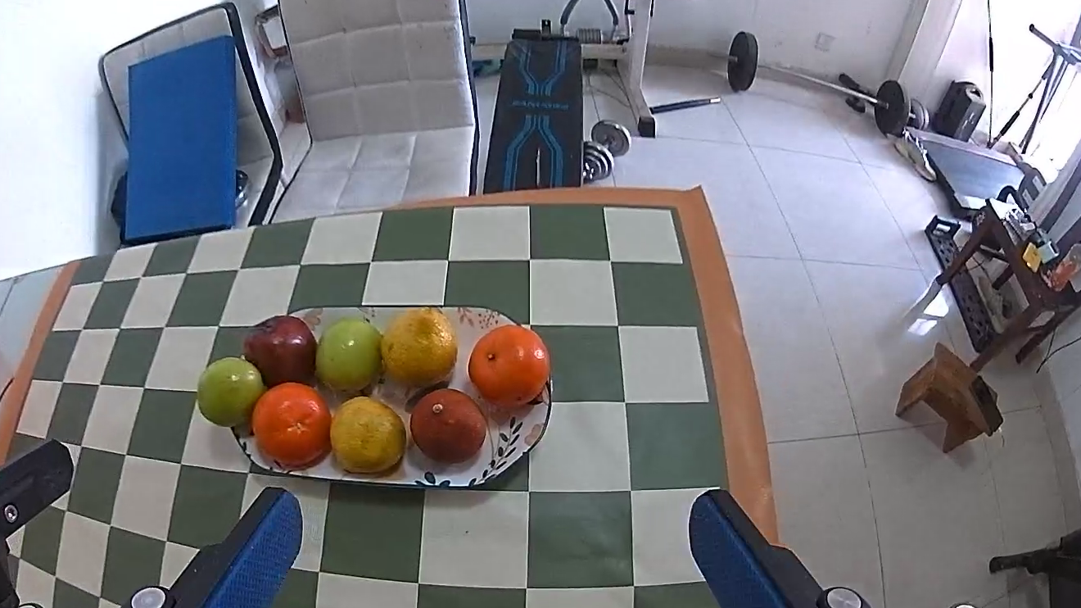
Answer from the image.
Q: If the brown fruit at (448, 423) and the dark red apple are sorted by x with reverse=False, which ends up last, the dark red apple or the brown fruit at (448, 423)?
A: The brown fruit
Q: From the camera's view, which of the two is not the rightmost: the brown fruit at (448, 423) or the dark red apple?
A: The dark red apple
